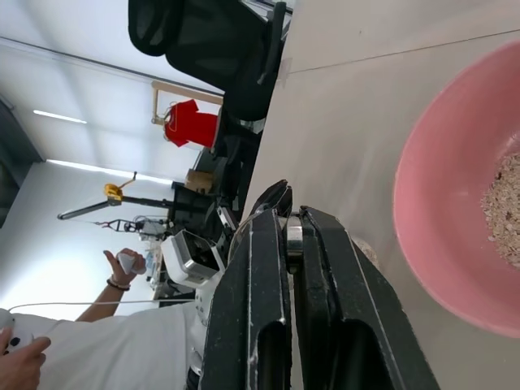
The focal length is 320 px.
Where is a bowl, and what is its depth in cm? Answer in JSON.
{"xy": [463, 136], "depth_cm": 20.3}
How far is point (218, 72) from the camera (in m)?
1.249
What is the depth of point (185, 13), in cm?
106.1
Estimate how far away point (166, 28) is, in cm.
109.4
